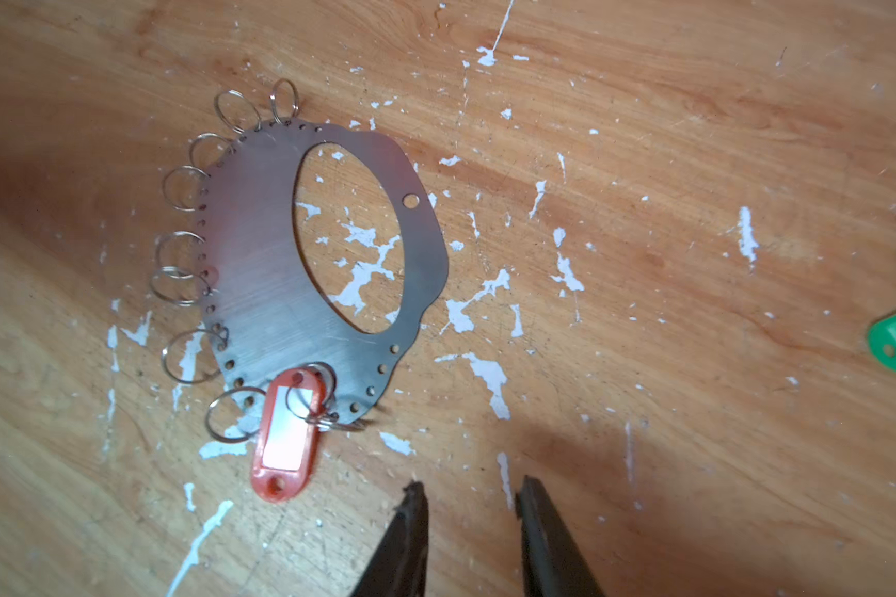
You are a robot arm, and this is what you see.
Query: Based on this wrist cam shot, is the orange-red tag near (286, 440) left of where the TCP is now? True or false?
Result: true
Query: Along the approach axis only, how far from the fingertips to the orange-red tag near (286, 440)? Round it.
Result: 0.04m
